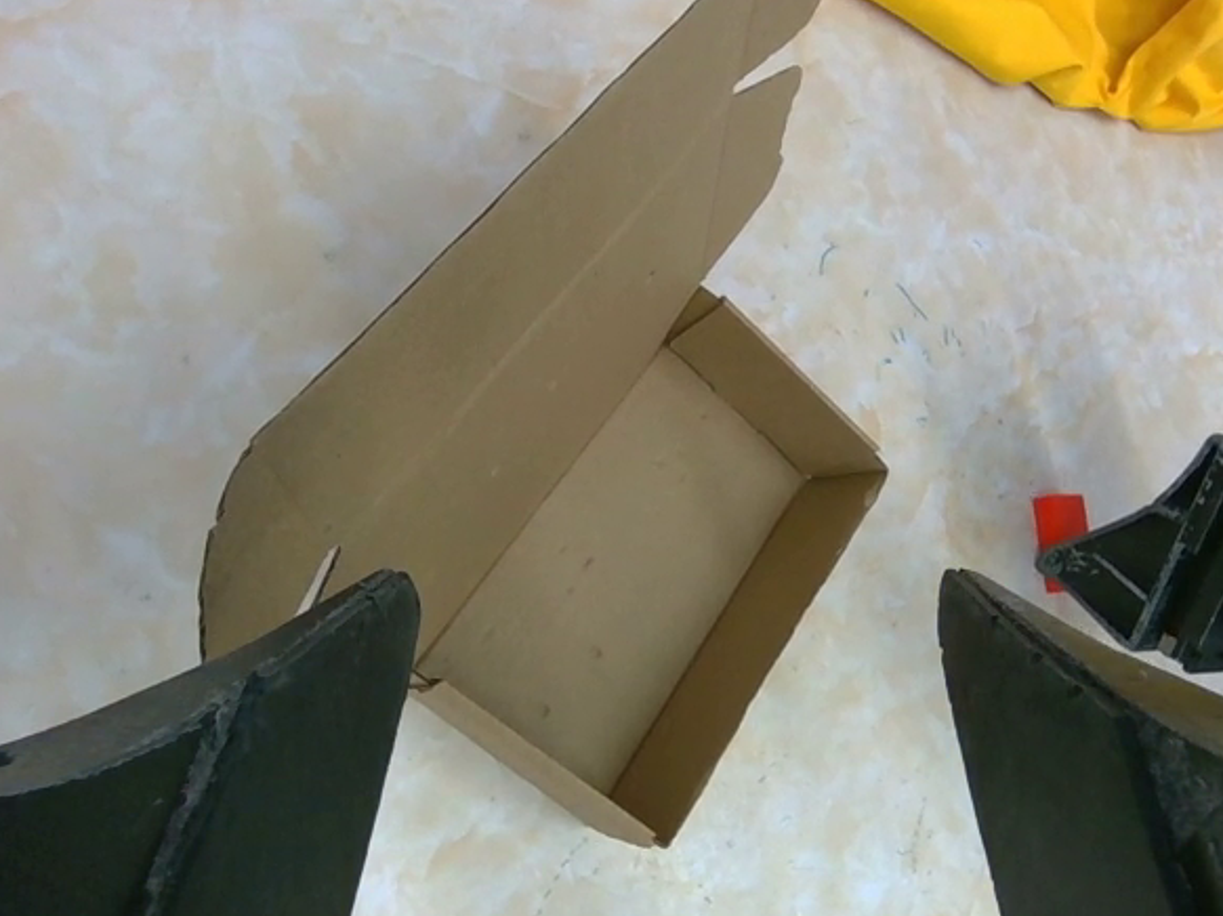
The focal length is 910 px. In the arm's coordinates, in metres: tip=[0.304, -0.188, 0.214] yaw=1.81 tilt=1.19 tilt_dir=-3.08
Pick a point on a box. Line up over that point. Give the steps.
Box: at (700, 498)
Spot straight below the gripper: (442, 670)
Offset right in the picture: about 0.104 m
Offset up in the picture: about 0.076 m
Picture right, in the arm's axes = (cos(yaw), sin(yaw)) = (cos(1.81), sin(1.81)) = (-0.237, 0.972)
Picture up, in the arm's axes = (-sin(yaw), cos(yaw)) = (-0.972, -0.237)
Move = offset right * picture right + offset up * picture up = 0.104 * (-0.237, 0.972) + 0.076 * (-0.972, -0.237) = (-0.099, 0.083) m
Target = tip + move = (0.304, -0.188) + (-0.099, 0.083) = (0.205, -0.105) m
Length of the move = sqrt((-0.099)^2 + 0.083^2) = 0.129 m
Lined up before moving (within 0.02 m)? 0.129 >= 0.02, so no
